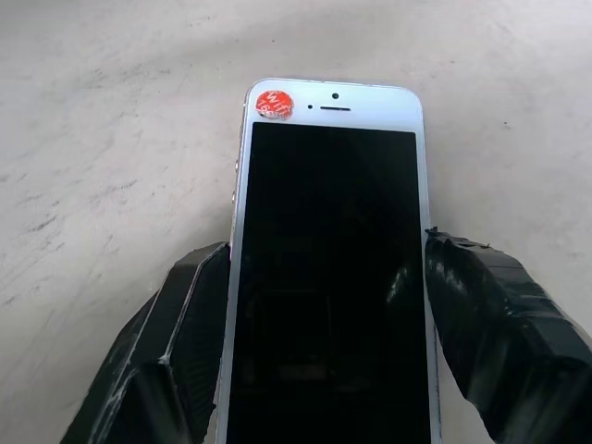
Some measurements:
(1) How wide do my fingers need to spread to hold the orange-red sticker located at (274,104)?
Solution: About 1.1 centimeters.
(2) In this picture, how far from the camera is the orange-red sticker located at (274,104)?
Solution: About 11.2 centimeters.
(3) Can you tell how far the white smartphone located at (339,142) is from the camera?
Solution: About 11.1 centimeters.
